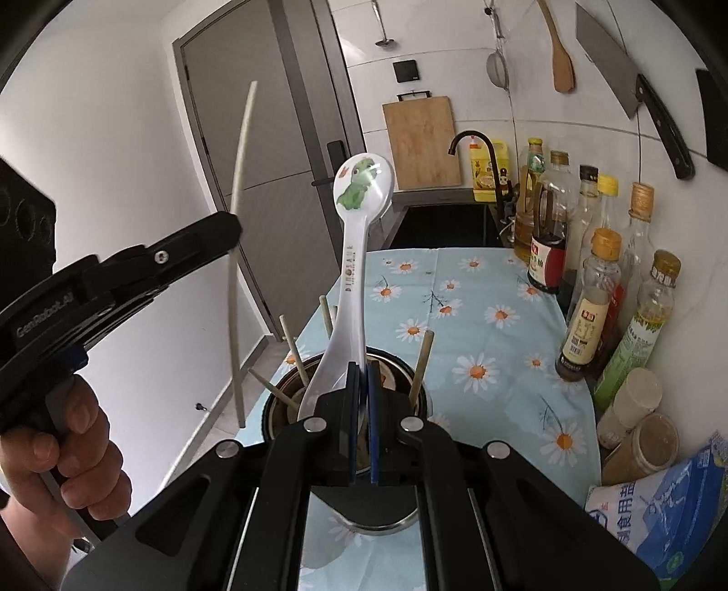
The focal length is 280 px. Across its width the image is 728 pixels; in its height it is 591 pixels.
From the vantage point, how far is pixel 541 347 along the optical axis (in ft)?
1.143

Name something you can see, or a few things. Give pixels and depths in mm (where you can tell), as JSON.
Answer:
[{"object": "dinosaur-printed spoon", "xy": [357, 237], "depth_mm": 119}, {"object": "holder", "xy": [371, 509]}, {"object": "floral tabletop", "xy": [478, 318], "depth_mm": 434}]

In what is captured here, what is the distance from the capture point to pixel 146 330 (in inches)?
41.75

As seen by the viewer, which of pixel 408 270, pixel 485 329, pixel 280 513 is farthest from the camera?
pixel 408 270

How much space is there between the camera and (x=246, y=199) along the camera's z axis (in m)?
1.332

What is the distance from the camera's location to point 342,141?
1029mm

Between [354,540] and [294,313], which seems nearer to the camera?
[354,540]

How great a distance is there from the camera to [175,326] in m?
1.233

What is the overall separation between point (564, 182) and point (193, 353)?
5.555 feet

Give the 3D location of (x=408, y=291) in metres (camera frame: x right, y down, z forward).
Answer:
(0.094, -0.021, 0.547)

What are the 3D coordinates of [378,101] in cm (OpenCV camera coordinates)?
(6.9, -77.3, 87.2)

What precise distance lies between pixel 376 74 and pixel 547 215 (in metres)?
0.866

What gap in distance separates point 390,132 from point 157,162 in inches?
45.85

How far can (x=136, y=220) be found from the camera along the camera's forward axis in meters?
0.974

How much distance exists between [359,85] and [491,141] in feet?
1.796

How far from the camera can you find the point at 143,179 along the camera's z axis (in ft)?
3.158

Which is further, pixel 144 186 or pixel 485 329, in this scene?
pixel 144 186

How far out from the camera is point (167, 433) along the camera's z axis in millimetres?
1111
